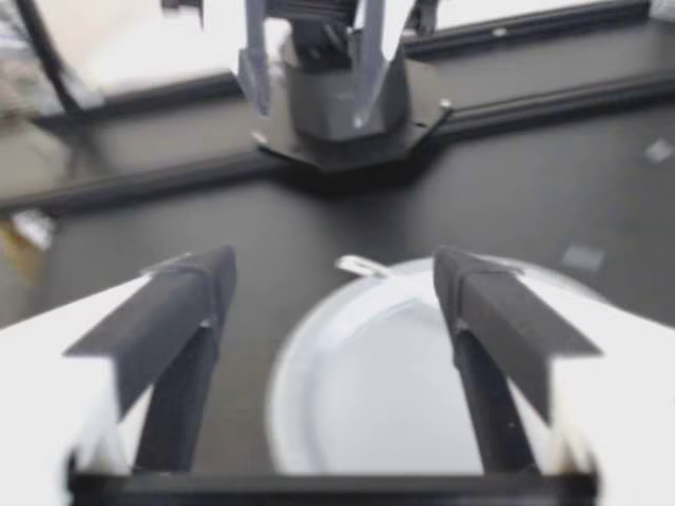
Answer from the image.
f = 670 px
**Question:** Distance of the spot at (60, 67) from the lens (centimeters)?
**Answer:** Approx. 80 cm.

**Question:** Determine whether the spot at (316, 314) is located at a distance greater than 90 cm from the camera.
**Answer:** No.

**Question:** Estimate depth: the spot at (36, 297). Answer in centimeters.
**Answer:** Approx. 61 cm.

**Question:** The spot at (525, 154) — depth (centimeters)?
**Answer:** Approx. 67 cm.

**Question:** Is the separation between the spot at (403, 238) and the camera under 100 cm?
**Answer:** Yes.

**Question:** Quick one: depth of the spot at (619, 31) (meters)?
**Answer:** Approx. 0.83 m.

